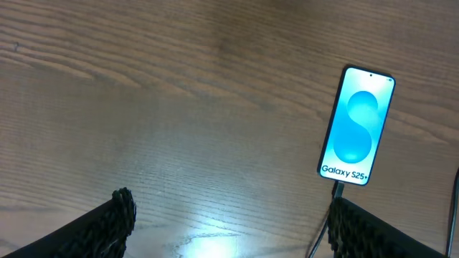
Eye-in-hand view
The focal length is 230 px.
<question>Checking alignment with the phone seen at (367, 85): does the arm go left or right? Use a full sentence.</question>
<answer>Measured against the claw, the phone seen at (367, 85) lies right.</answer>
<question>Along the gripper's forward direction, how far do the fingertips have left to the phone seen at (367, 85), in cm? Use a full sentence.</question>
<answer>Moving straight along its axis, the tool tip reaches the level of the phone seen at (367, 85) after 24.0 cm.</answer>
